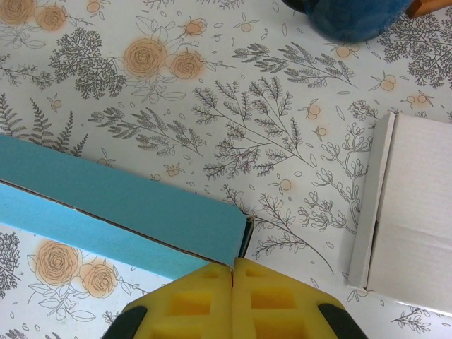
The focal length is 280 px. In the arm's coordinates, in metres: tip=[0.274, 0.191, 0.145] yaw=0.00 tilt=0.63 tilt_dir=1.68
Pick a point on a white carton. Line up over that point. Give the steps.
White carton: at (417, 212)
Going straight down, the gripper lands at: (242, 244)
Error right in the image ~ 0.122 m
Error up in the image ~ 0.022 m
Image right, in the arm's axes = (cos(yaw), sin(yaw)) = (cos(0.00), sin(0.00)) = (1.000, 0.000)
Image up, in the arm's axes = (-sin(yaw), cos(yaw)) = (0.000, 1.000)
Move = error right * image right + error up * image up = 0.122 * (1.000, 0.000) + 0.022 * (0.000, 1.000) = (0.122, 0.022) m
Target = tip + move = (0.274, 0.191) + (0.122, 0.022) = (0.396, 0.213) m
Distance to move = sqrt(0.122**2 + 0.022**2) = 0.124 m
Lined up to begin with (within 0.02 m)? 0.124 >= 0.02, so no
